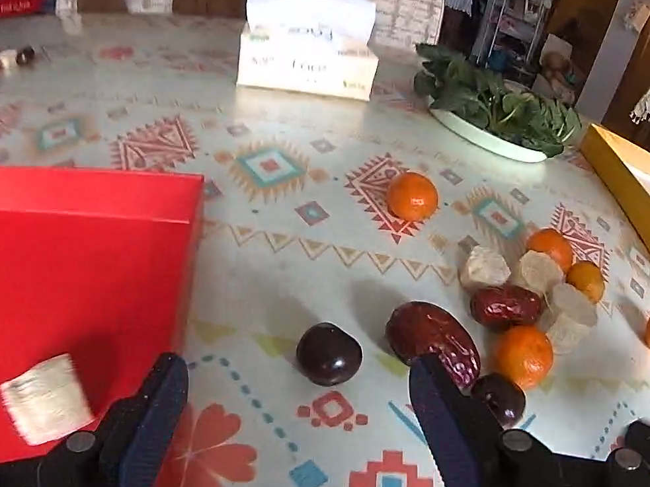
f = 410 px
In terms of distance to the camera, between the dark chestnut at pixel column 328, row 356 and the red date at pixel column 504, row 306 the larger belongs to the red date.
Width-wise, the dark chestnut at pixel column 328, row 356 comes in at 0.028 m.
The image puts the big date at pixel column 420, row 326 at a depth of 0.175 m.
